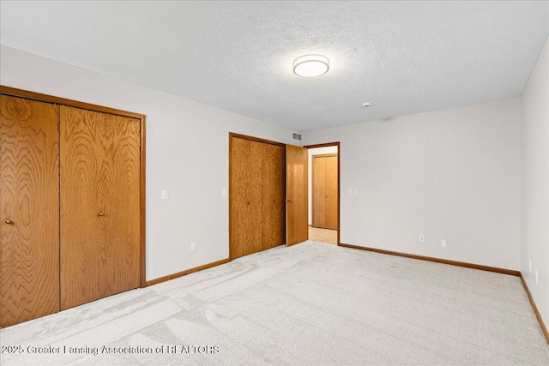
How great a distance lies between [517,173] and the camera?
11.0 ft

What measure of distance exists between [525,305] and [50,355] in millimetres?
4226

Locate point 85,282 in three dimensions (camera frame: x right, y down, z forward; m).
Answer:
(-1.95, 1.03, 2.56)

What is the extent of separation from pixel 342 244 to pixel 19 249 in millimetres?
4605

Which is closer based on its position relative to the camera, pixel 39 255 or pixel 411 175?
pixel 39 255

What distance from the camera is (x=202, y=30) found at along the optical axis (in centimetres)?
189

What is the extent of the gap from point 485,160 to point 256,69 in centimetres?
348

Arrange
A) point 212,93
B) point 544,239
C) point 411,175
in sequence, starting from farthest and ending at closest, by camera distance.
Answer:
point 411,175, point 212,93, point 544,239

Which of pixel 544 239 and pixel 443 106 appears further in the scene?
pixel 443 106

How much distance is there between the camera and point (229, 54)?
2.24 m

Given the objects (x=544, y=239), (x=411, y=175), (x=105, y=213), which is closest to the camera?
(x=544, y=239)

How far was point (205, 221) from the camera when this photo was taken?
364cm

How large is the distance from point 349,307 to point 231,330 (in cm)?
119

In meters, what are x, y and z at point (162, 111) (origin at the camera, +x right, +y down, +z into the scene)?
(-1.43, -0.92, 3.18)

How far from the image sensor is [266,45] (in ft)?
6.84

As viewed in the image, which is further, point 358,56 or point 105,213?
point 105,213

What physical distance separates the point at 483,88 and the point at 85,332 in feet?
16.0

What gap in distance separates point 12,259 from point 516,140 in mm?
5817

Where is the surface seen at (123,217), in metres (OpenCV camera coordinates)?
(-1.72, 0.39, 2.84)

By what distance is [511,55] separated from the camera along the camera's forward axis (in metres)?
2.25

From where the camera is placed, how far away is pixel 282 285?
3014mm

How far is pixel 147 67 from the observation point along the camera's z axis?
8.19 ft

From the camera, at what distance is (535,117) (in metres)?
2.44
